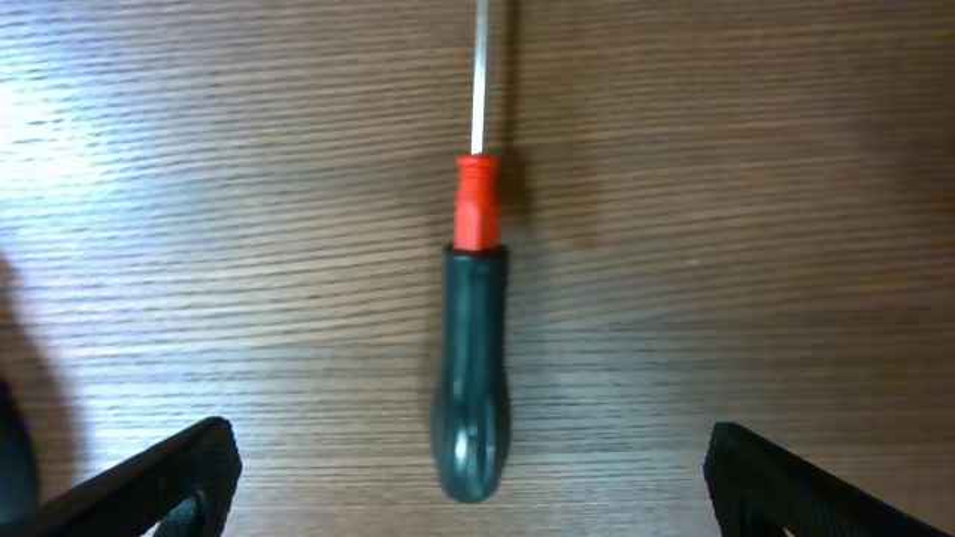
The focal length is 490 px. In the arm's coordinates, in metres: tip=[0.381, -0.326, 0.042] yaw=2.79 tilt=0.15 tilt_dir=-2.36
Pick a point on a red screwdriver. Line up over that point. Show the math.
Red screwdriver: pixel (472, 403)
Going straight down, the gripper lands at: (464, 361)
Error right in the picture ≈ 0.003 m
Error up in the picture ≈ -0.013 m
Picture right, in the arm's axes = (cos(yaw), sin(yaw)) = (cos(2.79), sin(2.79)) = (-0.939, 0.344)
Picture up, in the arm's axes = (-sin(yaw), cos(yaw)) = (-0.344, -0.939)
Move = error right × picture right + error up × picture up = 0.003 × (-0.939, 0.344) + (-0.013) × (-0.344, -0.939) = (0.002, 0.013) m
Target = tip + move = (0.381, -0.326) + (0.002, 0.013) = (0.383, -0.313) m
Length of the move = √(0.002² + 0.013²) = 0.013 m
Lined up before moving (within 0.02 m)? 0.013 < 0.02, so yes
